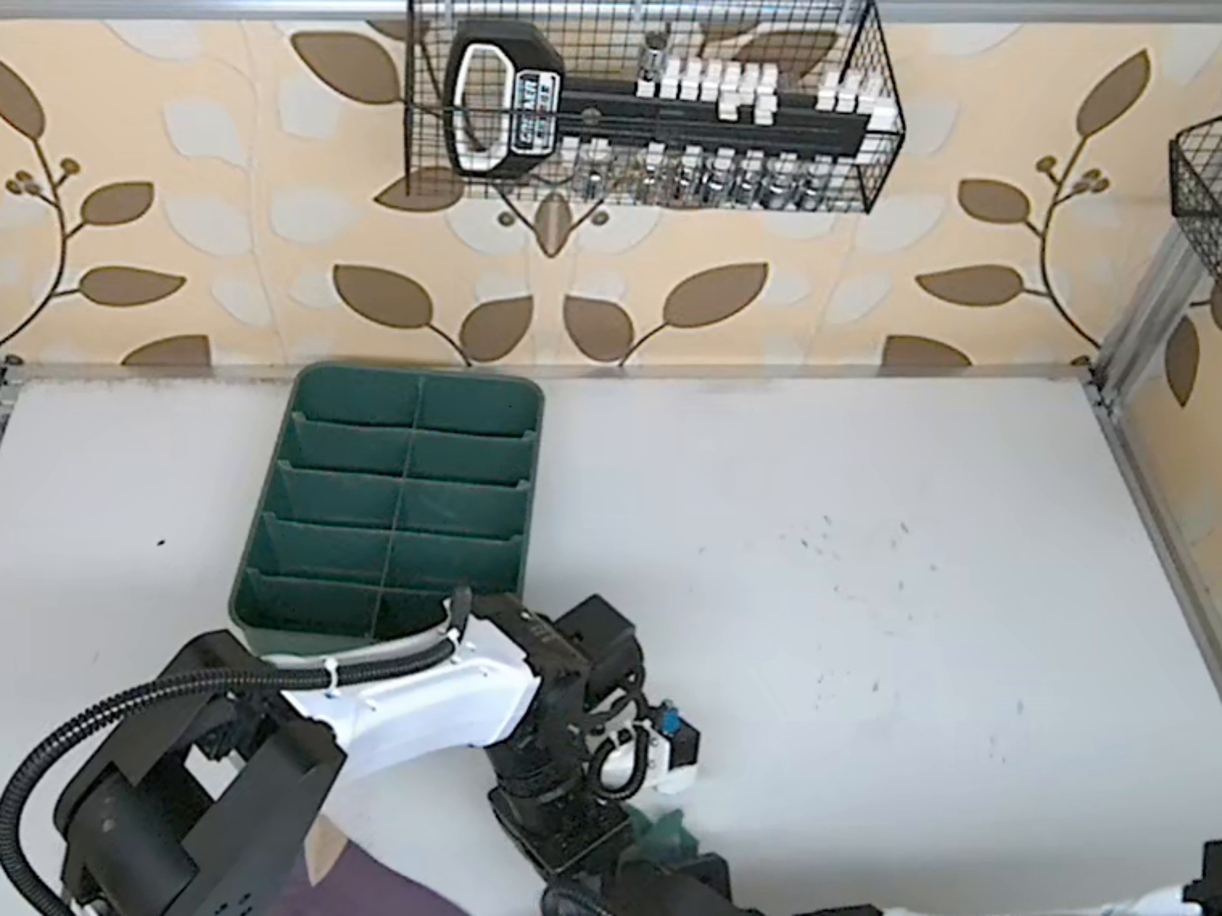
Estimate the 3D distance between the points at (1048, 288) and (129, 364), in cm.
94.3
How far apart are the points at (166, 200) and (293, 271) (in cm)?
13.6
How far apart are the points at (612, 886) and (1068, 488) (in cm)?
62.4
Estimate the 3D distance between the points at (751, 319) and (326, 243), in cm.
43.4
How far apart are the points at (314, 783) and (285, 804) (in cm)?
1.6
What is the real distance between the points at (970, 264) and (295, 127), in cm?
66.3
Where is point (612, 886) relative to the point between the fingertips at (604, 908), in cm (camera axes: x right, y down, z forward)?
0.4, -2.2, -1.6
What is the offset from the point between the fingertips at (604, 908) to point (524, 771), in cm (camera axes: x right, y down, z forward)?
-6.2, -12.1, -9.3
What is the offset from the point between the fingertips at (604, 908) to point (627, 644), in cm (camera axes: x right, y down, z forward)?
0.7, -20.0, -6.9
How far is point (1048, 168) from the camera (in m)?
1.073
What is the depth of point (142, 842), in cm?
51.9
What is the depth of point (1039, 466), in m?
1.153
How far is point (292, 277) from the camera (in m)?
1.171
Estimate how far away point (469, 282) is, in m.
1.181
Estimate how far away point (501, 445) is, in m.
1.090
